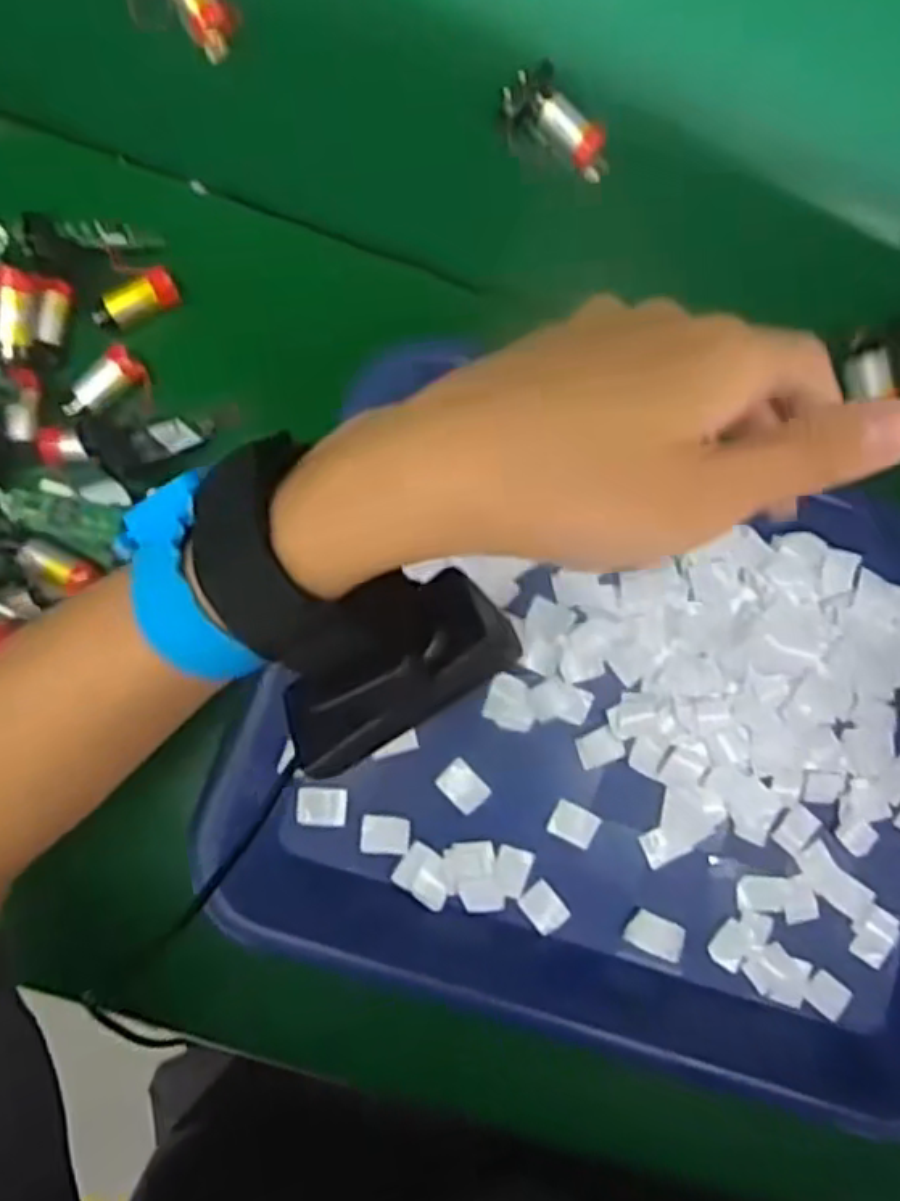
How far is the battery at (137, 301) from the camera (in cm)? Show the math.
Edges: (93, 317), (177, 282)
Physical size ~ 3.8 cm
Size in pixels = sqrt((177 - 93)**2 + (317 - 282)**2) = 91 px
Focal length ~ 930 px
Distance from the camera = focal length * physical size / size in pixels = 930 * 3.8 / 91 = 38.8 cm
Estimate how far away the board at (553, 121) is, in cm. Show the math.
Edges: (513, 78), (598, 182)
Physical size ~ 5.9 cm
Size in pixels = sqrt((598 - 513)**2 + (182 - 78)**2) = 134 px
Distance from the camera = focal length * physical size / size in pixels = 930 * 5.9 / 134 = 40.9 cm
